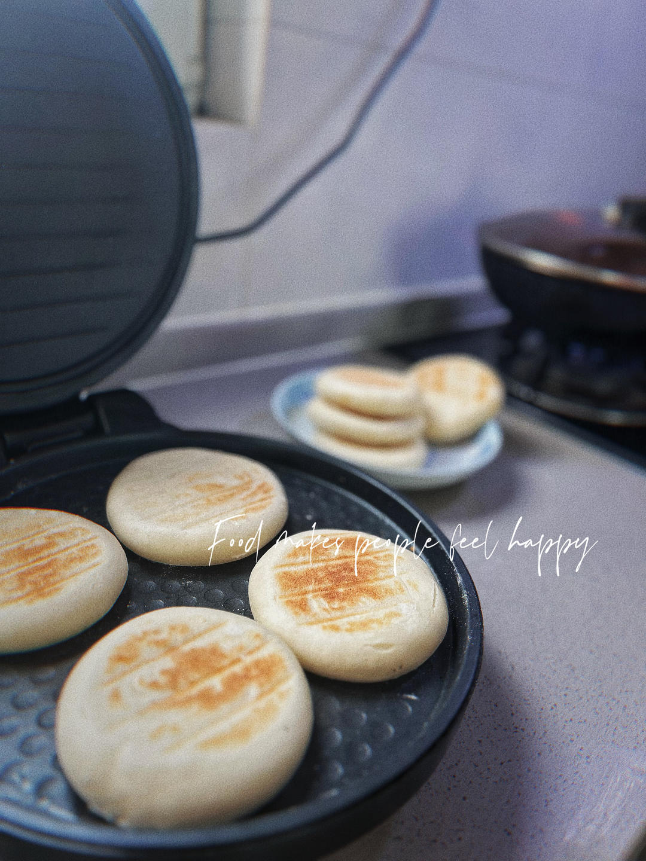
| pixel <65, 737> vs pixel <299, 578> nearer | pixel <65, 737> |
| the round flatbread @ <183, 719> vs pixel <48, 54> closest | round flatbread @ <183, 719> |
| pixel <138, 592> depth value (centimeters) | 46.6 |
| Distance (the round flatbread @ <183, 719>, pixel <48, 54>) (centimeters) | 34.6 |
